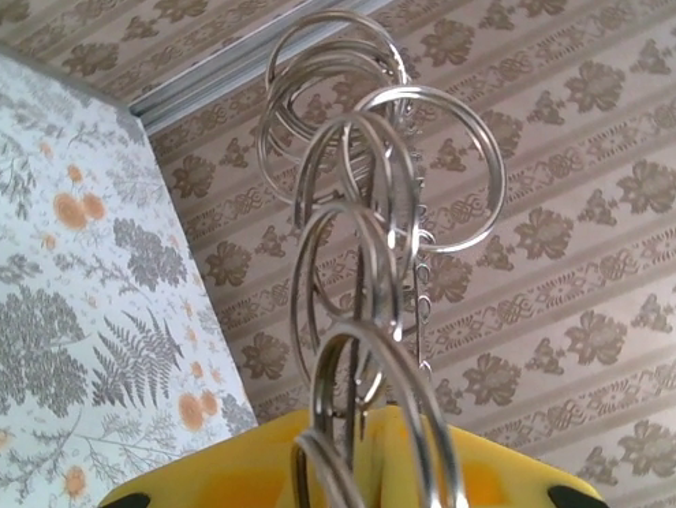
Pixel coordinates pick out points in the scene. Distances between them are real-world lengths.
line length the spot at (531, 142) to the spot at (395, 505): 68.2 centimeters.
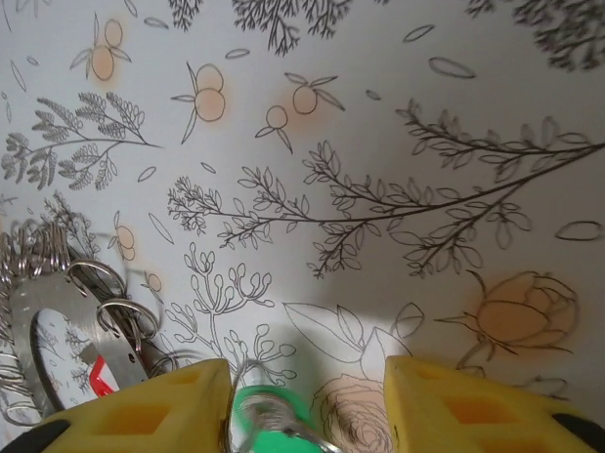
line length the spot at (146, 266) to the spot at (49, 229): 6.5 centimeters.
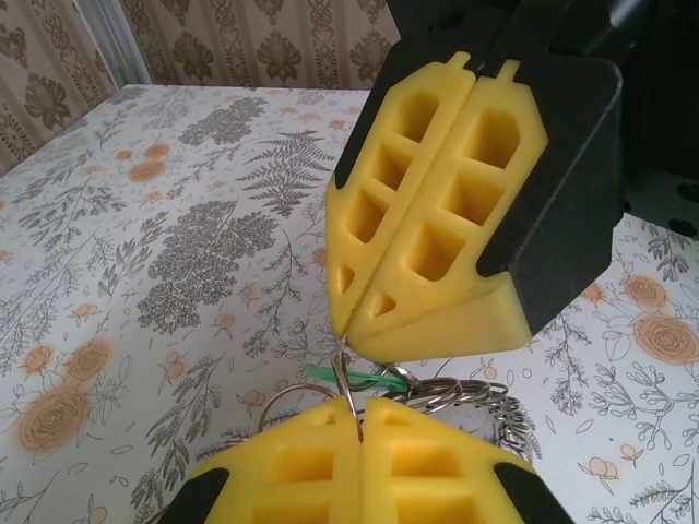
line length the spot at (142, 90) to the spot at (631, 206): 68.5 centimeters.
